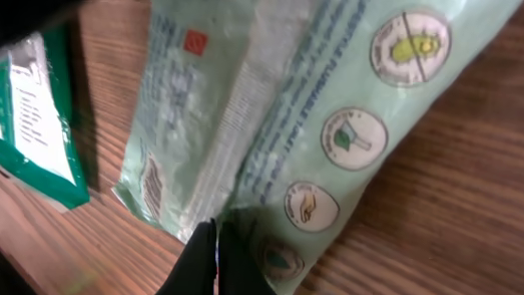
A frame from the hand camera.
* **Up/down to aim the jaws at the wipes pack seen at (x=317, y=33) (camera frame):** Up.
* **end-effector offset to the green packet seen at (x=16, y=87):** Left 11.9 cm, up 0.8 cm, forward 10.8 cm.
